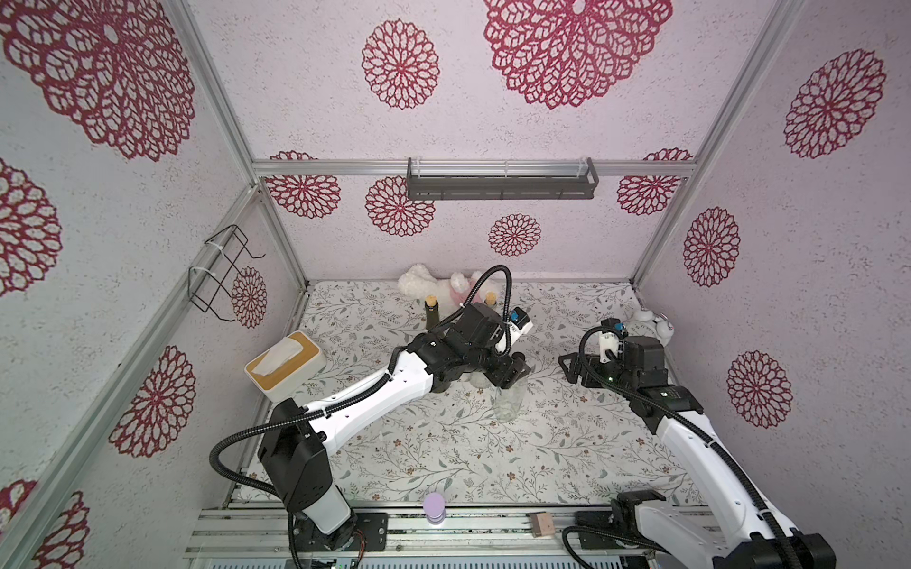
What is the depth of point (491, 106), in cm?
84.3
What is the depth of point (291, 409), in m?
0.449
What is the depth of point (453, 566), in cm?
72.2
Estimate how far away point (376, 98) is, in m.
0.831
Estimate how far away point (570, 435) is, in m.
0.893
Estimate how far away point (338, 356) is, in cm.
104.6
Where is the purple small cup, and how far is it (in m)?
(434, 503), 0.706 m
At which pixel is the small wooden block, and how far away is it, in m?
(542, 525), 0.743 m
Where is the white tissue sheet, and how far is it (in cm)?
(283, 350), 98.9 cm
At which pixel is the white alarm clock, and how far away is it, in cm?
(659, 327), 96.3 cm
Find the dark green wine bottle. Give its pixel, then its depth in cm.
(432, 311), 74.4 cm
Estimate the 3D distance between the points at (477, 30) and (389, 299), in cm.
75.4
